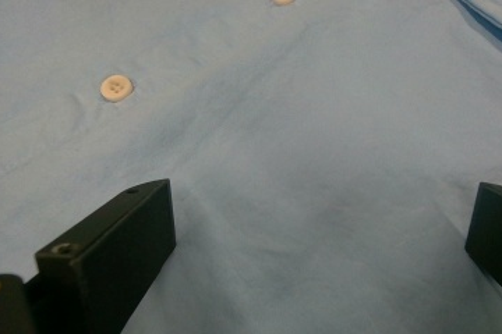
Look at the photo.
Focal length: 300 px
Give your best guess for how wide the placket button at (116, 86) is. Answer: 1.3 centimeters
